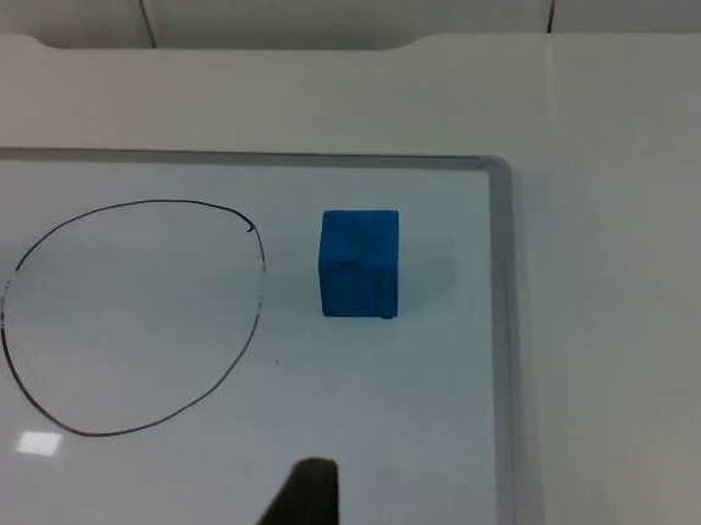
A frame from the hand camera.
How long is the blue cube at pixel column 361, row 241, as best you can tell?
68 millimeters.

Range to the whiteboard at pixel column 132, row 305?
501 millimeters.

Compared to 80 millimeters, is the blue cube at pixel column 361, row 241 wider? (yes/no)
No.

